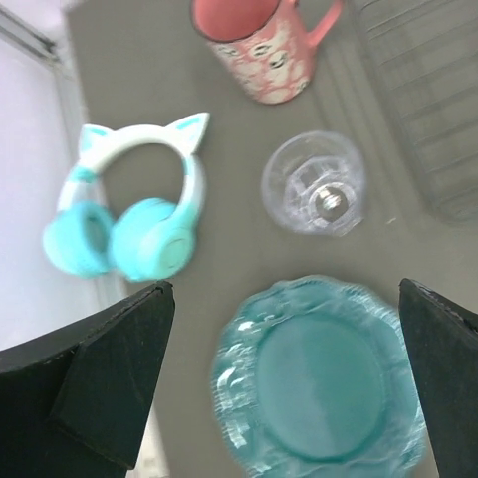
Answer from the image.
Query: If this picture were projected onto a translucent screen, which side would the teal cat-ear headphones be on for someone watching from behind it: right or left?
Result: right
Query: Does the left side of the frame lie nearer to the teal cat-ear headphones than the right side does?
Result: yes
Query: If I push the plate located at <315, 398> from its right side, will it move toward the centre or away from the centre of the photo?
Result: toward the centre
